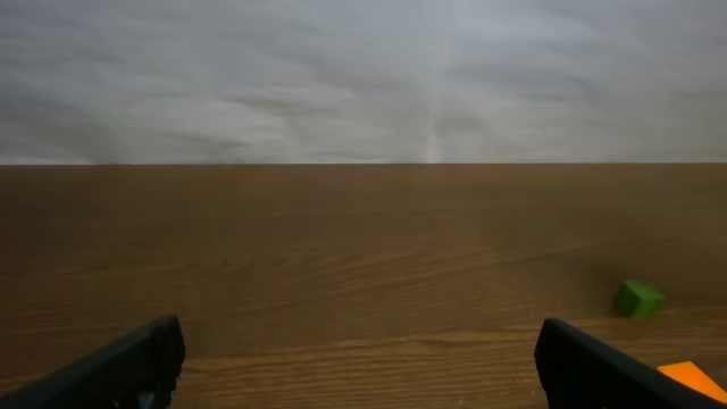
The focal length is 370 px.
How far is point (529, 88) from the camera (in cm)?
64.7
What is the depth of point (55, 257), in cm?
38.2
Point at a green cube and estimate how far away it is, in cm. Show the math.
Position in the image: (640, 298)
Edges: (630, 317), (647, 283)
Size in the image = √((647 - 630)² + (317 - 283)²) = 38 px
True size ≈ 3.9 cm
Distance = focal length × true size / size in the image = 370 × 3.9 / 38 = 38.0 cm
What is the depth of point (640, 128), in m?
0.731
